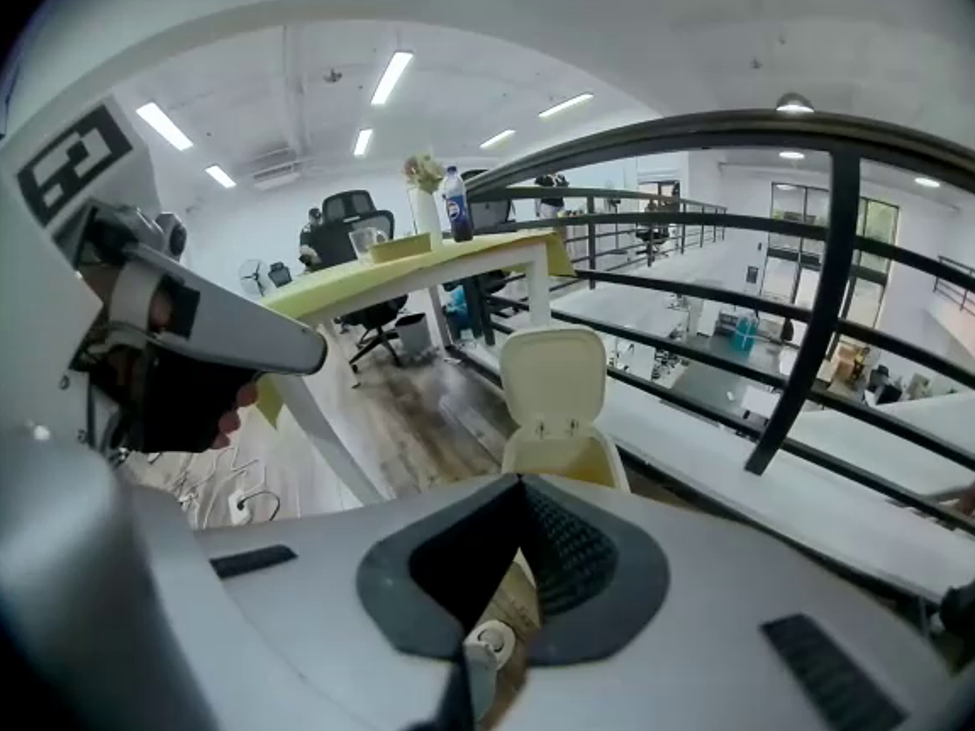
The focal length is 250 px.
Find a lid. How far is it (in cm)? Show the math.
Pixel: (551, 368)
Endpoints: (502, 376), (604, 376)
Apparent size = 604 - 502 = 102 px
Real size ~ 18.0 cm
Depth = focal length * real size / apparent size = 250 * 18.0 / 102 = 44.1 cm
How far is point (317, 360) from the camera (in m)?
0.12
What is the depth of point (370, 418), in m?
1.24
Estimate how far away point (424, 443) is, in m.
1.04
